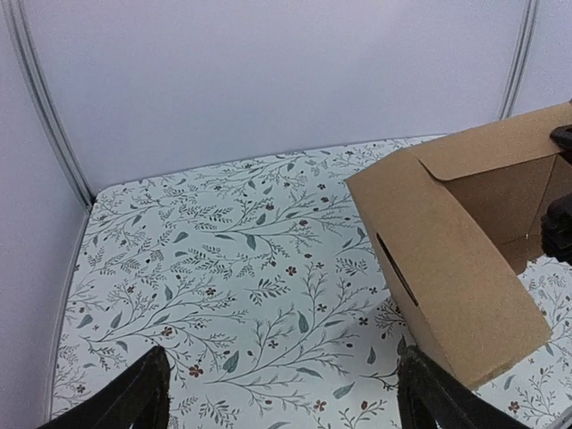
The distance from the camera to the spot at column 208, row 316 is 412 mm.
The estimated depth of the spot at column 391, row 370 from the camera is 340 mm.
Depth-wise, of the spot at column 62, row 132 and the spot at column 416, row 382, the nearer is the spot at column 416, row 382.
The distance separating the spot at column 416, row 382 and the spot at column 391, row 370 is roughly 320 mm.
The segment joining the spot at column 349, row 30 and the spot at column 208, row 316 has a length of 586 mm.
